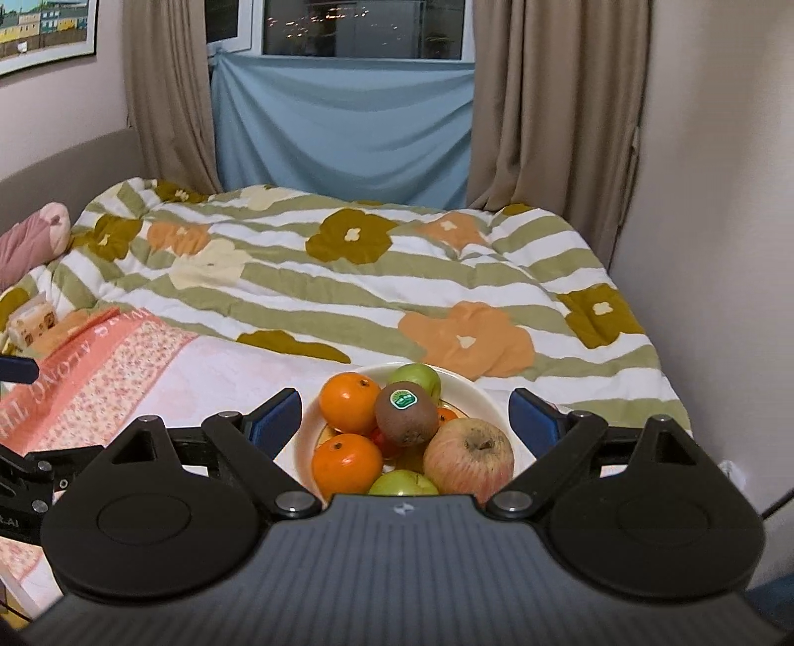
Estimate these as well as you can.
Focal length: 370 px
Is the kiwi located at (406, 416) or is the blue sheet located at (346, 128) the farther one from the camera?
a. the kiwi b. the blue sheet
b. the blue sheet
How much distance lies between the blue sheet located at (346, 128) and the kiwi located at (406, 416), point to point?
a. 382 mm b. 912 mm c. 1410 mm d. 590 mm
c. 1410 mm
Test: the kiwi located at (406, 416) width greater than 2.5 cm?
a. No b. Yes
b. Yes
